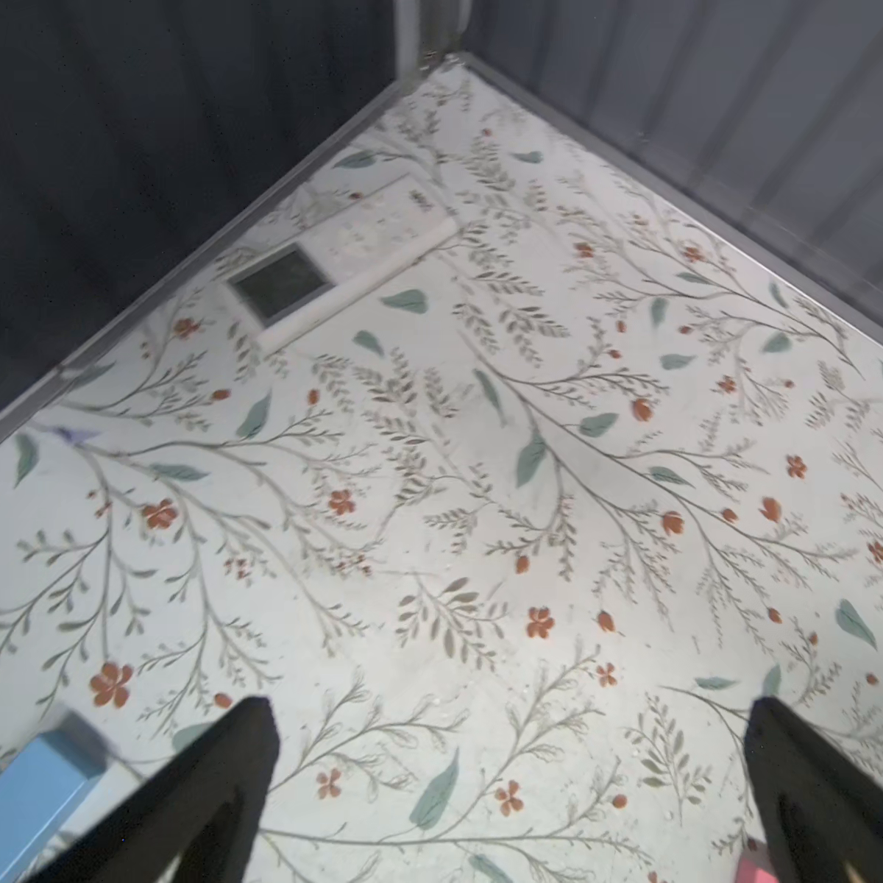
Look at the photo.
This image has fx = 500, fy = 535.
Please tell me the depth of the blue block near (15, 817) as seen from the camera. No need to be exact.
=> 20 cm
Gripper needs to face the blue block near (15, 817). What's the shift across and up/down? No need to be exact.
=> 20 cm to the left; 13 cm down
